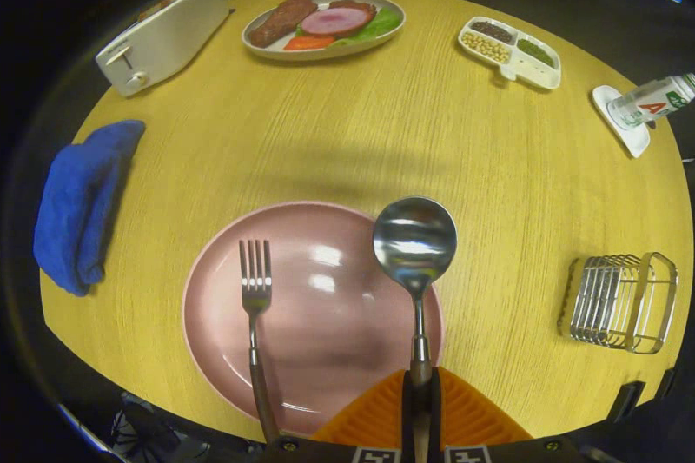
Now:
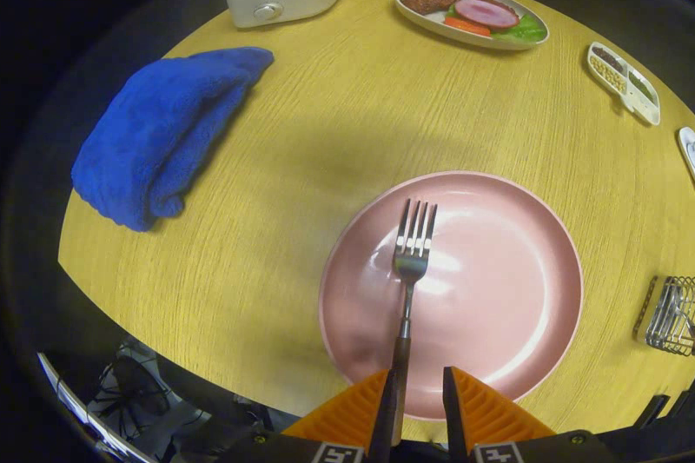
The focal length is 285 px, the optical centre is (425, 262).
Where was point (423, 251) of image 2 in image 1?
[265, 286]
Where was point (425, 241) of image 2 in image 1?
[265, 276]
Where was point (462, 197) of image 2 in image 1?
[295, 225]
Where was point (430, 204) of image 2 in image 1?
[261, 241]
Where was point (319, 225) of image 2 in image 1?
[186, 274]
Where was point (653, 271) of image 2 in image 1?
[572, 254]
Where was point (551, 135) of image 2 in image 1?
[400, 131]
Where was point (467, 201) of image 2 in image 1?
[301, 229]
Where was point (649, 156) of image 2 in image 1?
[548, 125]
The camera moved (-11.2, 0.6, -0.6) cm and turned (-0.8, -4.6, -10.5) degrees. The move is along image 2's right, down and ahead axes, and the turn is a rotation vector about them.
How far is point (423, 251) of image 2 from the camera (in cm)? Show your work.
In image 1: (265, 286)
Lens distortion: too large to triangulate
Estimated depth ≈ 21.2 cm
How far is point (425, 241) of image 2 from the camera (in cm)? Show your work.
In image 1: (265, 276)
Lens distortion: too large to triangulate
Estimated depth ≈ 21.2 cm
